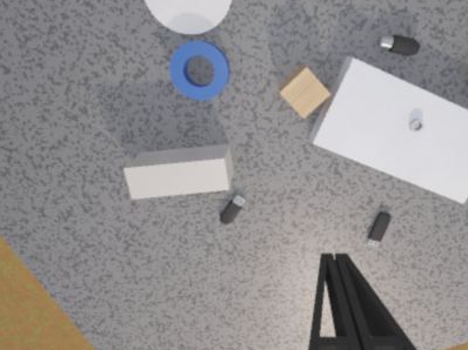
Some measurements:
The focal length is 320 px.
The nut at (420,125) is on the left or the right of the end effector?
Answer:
Right
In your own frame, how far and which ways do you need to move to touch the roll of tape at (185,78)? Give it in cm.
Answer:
10.9 centimetres to the left / 1.9 centimetres up / 25.4 centimetres forward
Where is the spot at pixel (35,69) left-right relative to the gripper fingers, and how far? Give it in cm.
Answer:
26.8 centimetres to the left
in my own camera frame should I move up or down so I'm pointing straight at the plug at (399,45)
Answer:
Up
